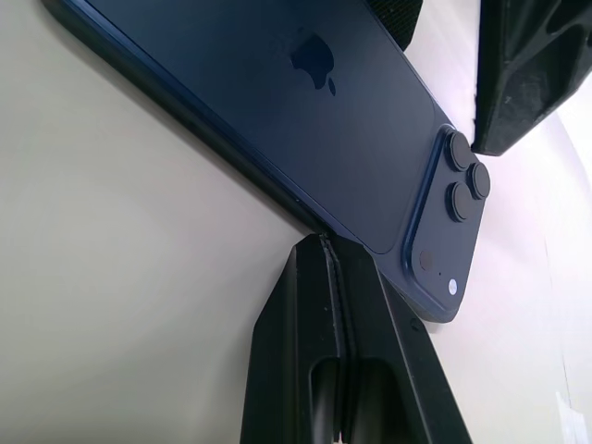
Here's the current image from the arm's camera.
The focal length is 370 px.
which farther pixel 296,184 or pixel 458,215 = Pixel 458,215.
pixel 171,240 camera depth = 7.9 cm.
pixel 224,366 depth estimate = 8.0 cm.
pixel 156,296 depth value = 7.5 cm.
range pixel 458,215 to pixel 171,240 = 11.3 cm.
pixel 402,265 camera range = 11.9 cm.
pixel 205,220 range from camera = 8.4 cm.
